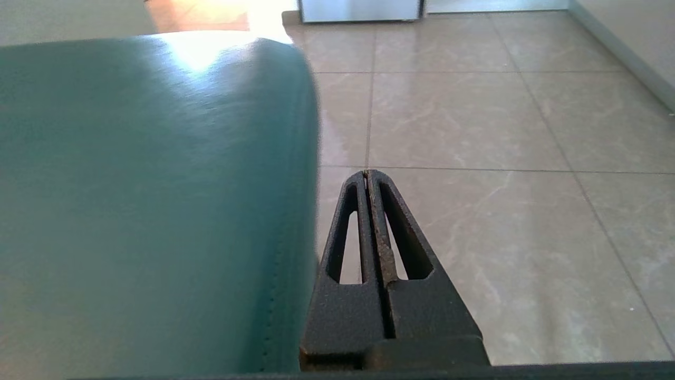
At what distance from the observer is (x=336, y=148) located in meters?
1.114

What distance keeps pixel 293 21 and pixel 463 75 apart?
3.352 feet

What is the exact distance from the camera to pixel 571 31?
1.561 meters

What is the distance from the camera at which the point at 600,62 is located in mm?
1364

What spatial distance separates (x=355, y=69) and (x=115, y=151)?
1.380 meters

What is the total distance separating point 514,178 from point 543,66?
2.296 feet

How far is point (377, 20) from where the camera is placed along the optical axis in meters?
1.771

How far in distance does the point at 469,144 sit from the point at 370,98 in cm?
42.3

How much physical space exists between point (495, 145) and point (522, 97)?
1.030 feet

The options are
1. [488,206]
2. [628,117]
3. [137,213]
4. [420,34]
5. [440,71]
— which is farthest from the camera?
[420,34]

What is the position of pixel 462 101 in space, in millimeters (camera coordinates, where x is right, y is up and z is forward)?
(457, 332, 1252)

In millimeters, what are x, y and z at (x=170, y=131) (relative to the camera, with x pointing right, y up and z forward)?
(-103, 37, 206)

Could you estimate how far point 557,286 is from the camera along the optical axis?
741mm

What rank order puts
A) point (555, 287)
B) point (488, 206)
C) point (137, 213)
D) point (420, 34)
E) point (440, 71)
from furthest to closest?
point (420, 34) > point (440, 71) > point (488, 206) > point (555, 287) > point (137, 213)

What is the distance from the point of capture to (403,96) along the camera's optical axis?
1300 millimetres

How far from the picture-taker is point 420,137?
44.34 inches

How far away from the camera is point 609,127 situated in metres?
1.092

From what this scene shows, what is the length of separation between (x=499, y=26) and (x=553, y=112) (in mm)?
721

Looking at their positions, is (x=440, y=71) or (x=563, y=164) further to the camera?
(x=440, y=71)

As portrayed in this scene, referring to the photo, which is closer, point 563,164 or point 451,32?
point 563,164

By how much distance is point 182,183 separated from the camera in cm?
17.5

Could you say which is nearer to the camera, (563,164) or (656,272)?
(656,272)

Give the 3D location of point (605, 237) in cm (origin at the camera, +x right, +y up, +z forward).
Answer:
(65.4, -11.3, 82.0)
